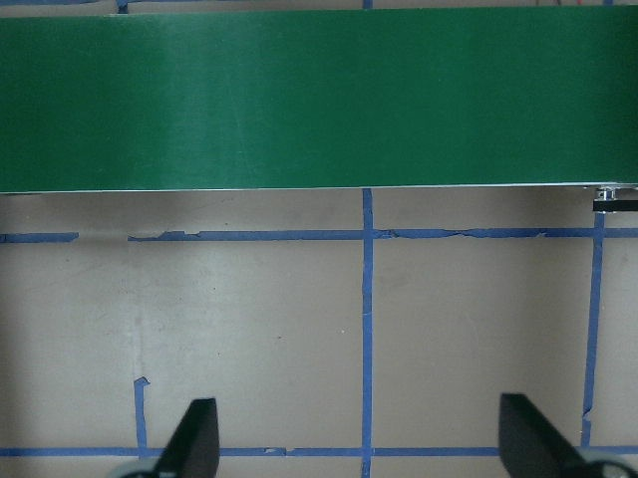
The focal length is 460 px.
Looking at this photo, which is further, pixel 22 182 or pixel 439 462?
pixel 439 462

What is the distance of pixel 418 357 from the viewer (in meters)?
0.49

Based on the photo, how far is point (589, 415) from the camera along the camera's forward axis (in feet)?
1.64

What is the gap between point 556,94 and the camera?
392mm

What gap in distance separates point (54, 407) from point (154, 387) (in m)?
0.11

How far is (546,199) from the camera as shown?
47.4 cm

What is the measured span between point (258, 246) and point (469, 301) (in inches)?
9.01

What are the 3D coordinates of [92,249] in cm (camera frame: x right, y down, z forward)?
(-24.2, 1.2, 48.3)

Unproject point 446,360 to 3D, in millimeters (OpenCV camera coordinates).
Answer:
(132, 132, 494)

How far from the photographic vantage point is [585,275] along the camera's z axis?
0.48 m

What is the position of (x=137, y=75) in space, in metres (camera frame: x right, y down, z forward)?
(-0.158, -0.138, 0.390)

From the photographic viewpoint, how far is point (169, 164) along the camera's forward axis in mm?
397

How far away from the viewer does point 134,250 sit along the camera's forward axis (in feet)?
1.58

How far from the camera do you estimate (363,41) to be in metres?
0.39

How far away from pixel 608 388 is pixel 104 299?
1.807 ft

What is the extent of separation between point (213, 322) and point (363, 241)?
181 mm

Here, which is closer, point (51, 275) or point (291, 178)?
point (291, 178)

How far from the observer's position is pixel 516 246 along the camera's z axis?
1.574 ft

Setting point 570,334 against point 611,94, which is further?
point 570,334

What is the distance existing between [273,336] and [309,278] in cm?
7.4

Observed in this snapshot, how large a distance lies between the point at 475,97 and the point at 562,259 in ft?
0.68
